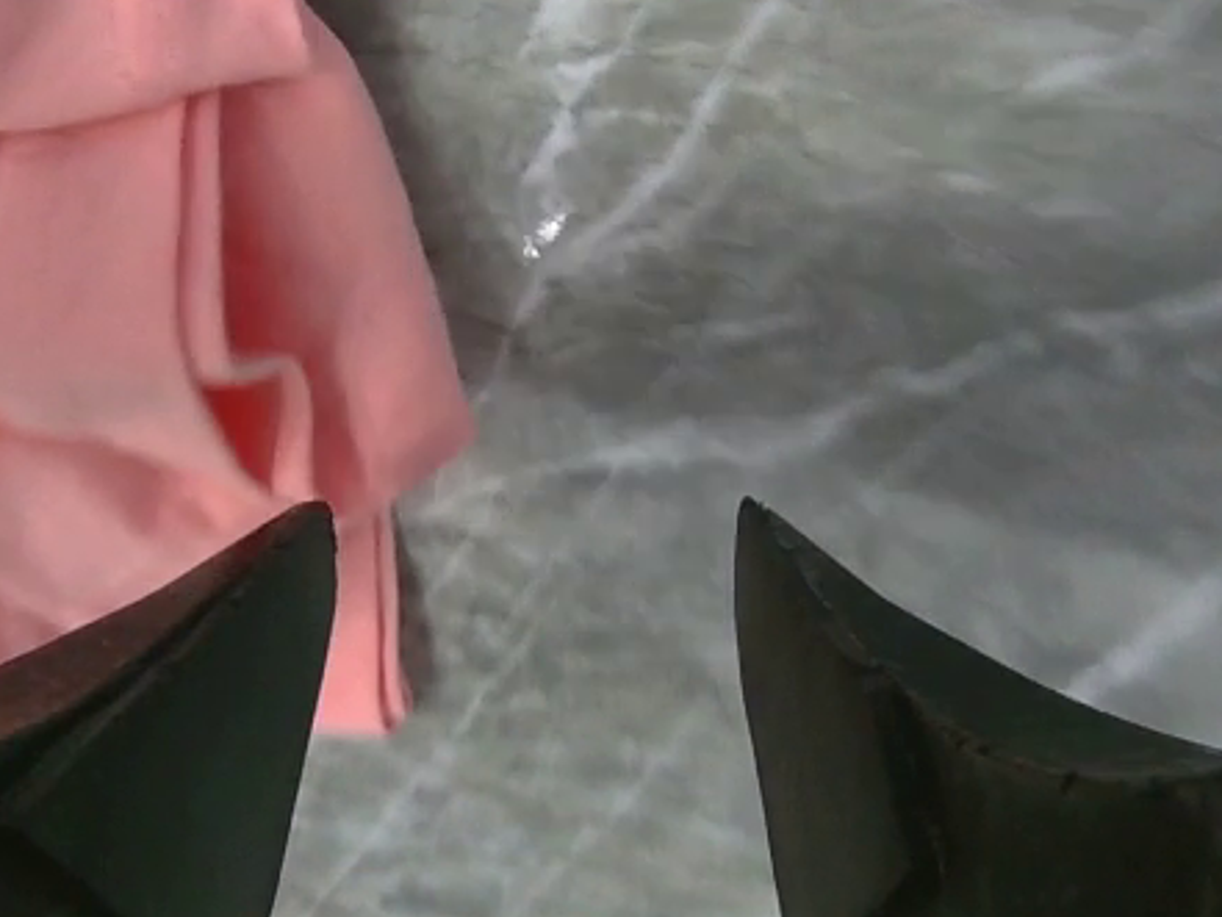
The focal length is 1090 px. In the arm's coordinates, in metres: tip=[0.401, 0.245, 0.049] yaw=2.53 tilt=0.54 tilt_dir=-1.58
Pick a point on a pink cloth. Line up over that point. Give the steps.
Pink cloth: at (42, 278)
Where the gripper would land: (598, 433)
Offset right in the picture ≈ -0.068 m
Offset up in the picture ≈ 0.032 m
Picture right, in the arm's axes = (cos(yaw), sin(yaw)) = (cos(2.53), sin(2.53)) = (-0.819, 0.574)
Picture up, in the arm's axes = (-sin(yaw), cos(yaw)) = (-0.574, -0.819)
Move = offset right × picture right + offset up × picture up = -0.068 × (-0.819, 0.574) + 0.032 × (-0.574, -0.819) = (0.037, -0.065) m
New position = tip + move = (0.401, 0.245) + (0.037, -0.065) = (0.438, 0.180) m
Distance to move = √(0.037² + (-0.065)²) = 0.075 m
Lined up to begin with (within 0.02 m)? 0.075 ≥ 0.02, so no
